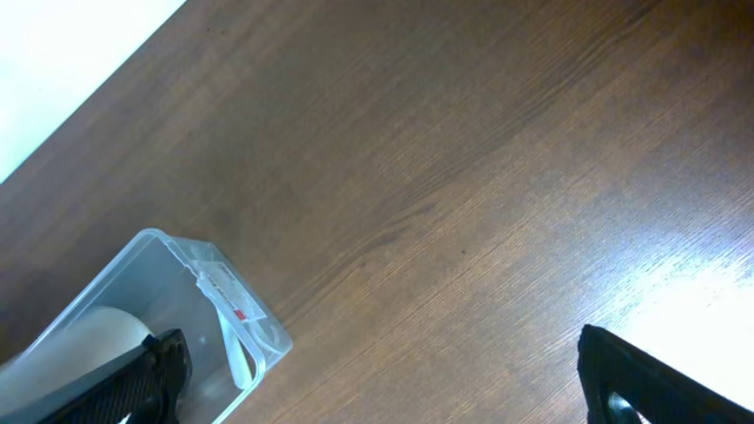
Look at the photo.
1. Tell me the gap between the fingertips and the container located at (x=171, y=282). (Unit: cm) Answer in a sentence.
From the end effector fingertips to the container it is 44.4 cm.
